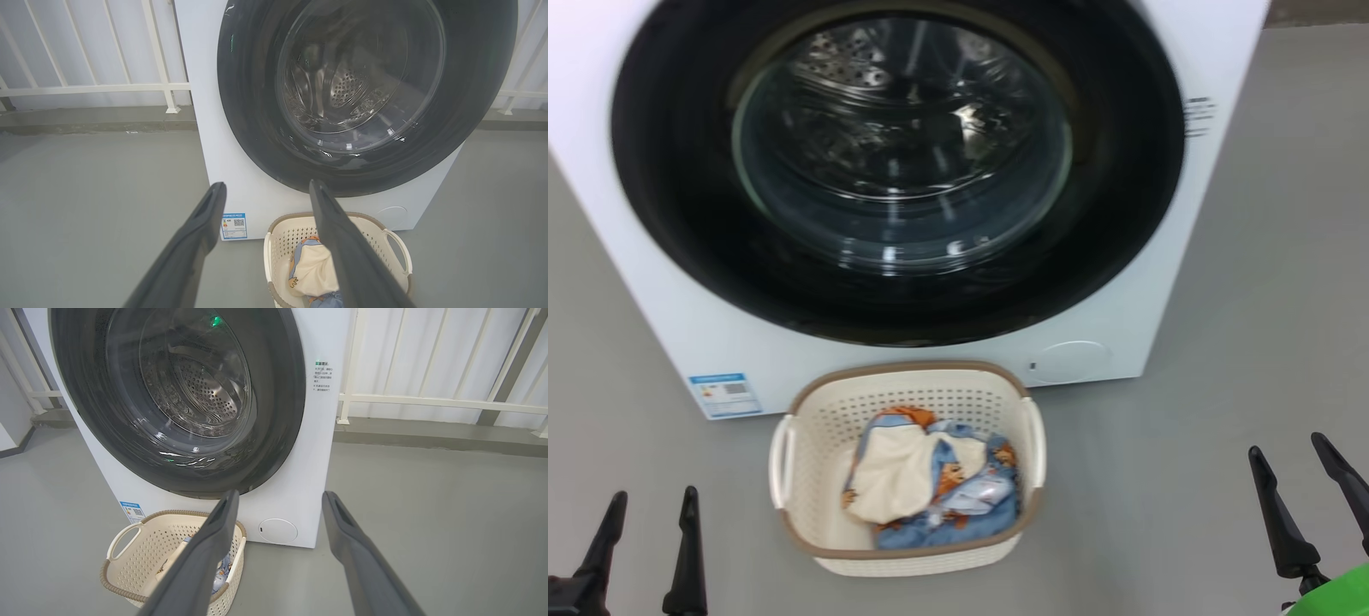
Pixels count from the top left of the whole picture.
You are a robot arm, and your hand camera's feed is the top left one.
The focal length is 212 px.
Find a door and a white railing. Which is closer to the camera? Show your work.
Door: pixel (248, 107), depth: about 35.1 cm
White railing: pixel (86, 87), depth: about 92.1 cm
Depths: 35.1 < 92.1
Answer: door
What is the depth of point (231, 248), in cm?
56.6
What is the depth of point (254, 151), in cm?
38.8
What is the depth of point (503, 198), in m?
0.764
